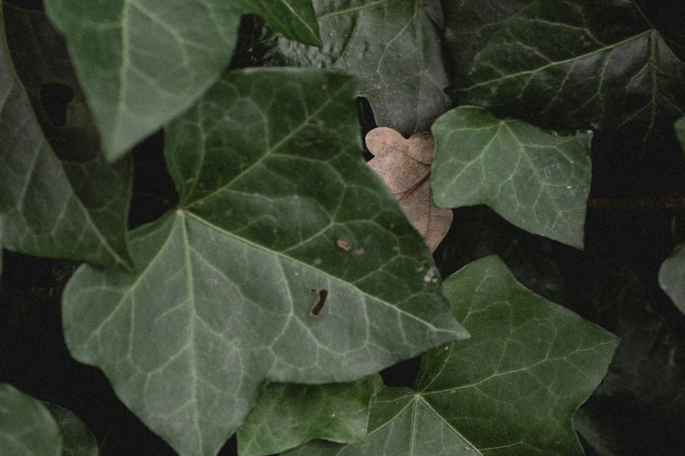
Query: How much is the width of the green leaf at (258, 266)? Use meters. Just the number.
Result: 0.067
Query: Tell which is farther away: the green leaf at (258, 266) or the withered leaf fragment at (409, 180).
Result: withered leaf fragment
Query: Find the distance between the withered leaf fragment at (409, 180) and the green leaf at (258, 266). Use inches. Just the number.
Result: 1.7
